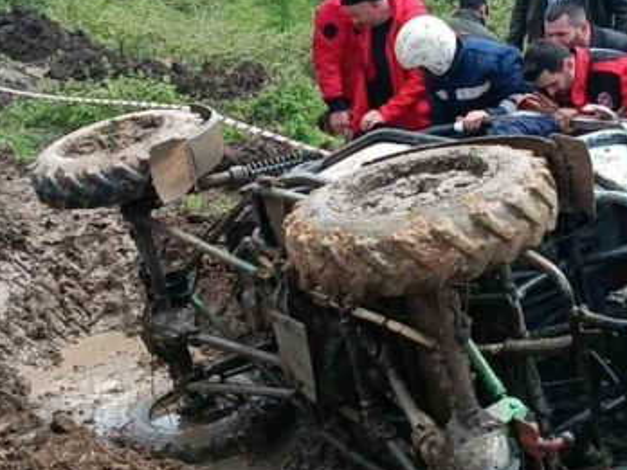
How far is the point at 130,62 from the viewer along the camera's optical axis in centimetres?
1407

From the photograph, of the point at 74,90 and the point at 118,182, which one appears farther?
the point at 74,90

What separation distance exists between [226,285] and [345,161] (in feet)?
8.44

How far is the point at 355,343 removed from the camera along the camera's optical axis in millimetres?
4182

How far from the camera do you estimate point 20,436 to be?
5388 mm

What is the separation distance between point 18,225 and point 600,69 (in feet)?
12.7

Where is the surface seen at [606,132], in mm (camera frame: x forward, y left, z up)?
(4658, -1178, 413)

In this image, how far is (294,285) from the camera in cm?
436

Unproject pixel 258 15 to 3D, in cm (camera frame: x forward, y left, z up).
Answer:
(1962, 91, 365)

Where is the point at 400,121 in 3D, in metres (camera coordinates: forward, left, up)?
(5.90, -0.44, 0.57)

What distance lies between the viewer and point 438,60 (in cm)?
532

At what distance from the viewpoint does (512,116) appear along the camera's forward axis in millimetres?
4942

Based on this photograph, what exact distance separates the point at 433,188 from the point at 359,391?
980 millimetres

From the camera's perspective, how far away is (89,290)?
729 cm

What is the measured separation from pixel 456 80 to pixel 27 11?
11.9m

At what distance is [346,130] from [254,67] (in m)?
6.92

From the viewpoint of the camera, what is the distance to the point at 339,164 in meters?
4.77

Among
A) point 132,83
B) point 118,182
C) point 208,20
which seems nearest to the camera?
point 118,182

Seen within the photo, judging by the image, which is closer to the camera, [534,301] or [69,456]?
[534,301]

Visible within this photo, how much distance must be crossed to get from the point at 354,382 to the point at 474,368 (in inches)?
24.2

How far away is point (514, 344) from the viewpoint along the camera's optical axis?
155 inches

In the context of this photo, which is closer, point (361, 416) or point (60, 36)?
point (361, 416)

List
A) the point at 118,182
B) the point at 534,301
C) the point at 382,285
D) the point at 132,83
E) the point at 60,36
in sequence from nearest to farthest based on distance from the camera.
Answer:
the point at 382,285
the point at 534,301
the point at 118,182
the point at 132,83
the point at 60,36
